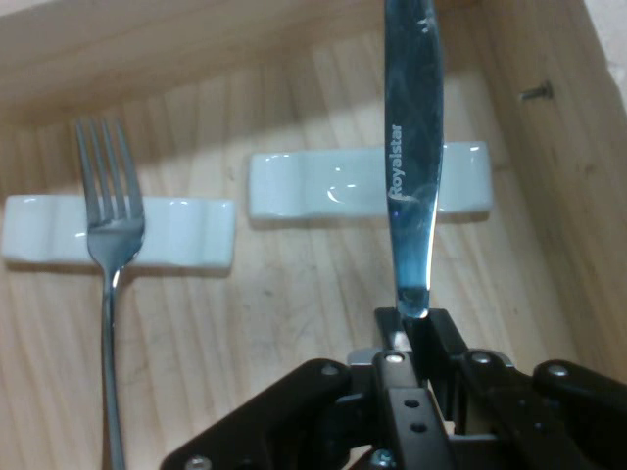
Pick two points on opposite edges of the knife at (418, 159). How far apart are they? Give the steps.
True size ≈ 1.6 cm
Opposite edges: (385, 159), (441, 159)
Size in the image = 441 - 385 = 56 px
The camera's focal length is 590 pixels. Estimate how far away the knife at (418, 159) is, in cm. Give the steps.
Depth = focal length × true size / size in the image = 590 × 1.6 / 56 = 16.9 cm
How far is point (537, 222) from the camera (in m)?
0.28
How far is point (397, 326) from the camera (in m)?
0.17
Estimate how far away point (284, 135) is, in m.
0.30
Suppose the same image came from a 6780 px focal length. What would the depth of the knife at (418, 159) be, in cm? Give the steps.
Depth = focal length × true size / size in the image = 6780 × 1.6 / 56 = 193.7 cm
